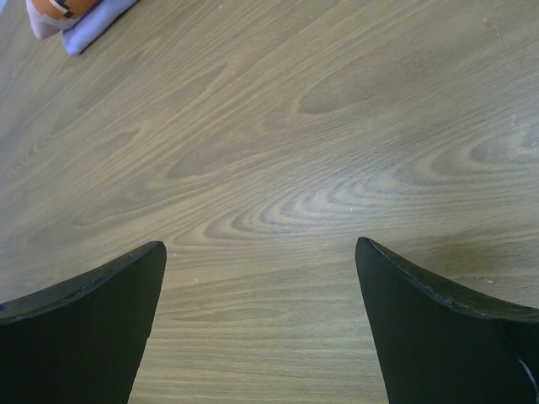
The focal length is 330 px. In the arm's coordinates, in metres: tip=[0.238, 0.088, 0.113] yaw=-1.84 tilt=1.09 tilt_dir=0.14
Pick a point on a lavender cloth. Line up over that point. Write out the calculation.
Lavender cloth: at (105, 12)
Where the gripper would land: (346, 241)
Error right in the image ≈ -0.262 m
Error up in the image ≈ 0.253 m
Image right, in the arm's axes = (cos(yaw), sin(yaw)) = (cos(-1.84), sin(-1.84)) = (-0.266, -0.964)
Image up, in the arm's axes = (-sin(yaw), cos(yaw)) = (0.964, -0.266)
Move = error right × image right + error up × image up = -0.262 × (-0.266, -0.964) + 0.253 × (0.964, -0.266) = (0.314, 0.185) m
Goal = tip + move = (0.238, 0.088) + (0.314, 0.185) = (0.552, 0.273) m
Distance to move = √(0.314² + 0.185²) = 0.364 m
Lined up before moving (within 0.02 m)? 0.364 ≥ 0.02, so no
